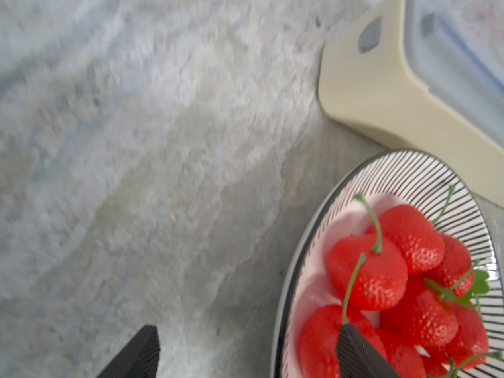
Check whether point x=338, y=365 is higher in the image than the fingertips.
no
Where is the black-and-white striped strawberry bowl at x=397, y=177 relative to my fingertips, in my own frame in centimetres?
right by 9.0 centimetres / up by 1.7 centimetres / forward by 8.5 centimetres
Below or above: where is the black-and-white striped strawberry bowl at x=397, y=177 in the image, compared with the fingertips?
above
